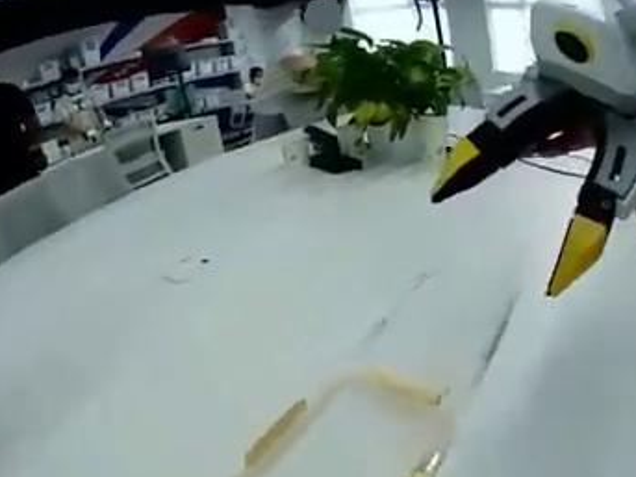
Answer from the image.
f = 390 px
**Looking at this photo, what's the depth of the spot at (216, 416)? A rough figure will do.**
28 cm

**depth of the spot at (132, 231) relative to the spot at (525, 128), how much more
A rough figure will do.**
49 cm

**Guess how far the spot at (575, 179) is from the lens. A rough figure will do.**
76 cm

